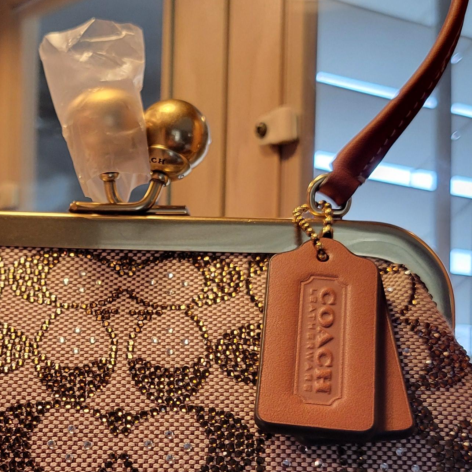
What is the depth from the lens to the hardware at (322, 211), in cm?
31.3
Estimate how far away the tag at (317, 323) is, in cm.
29.6
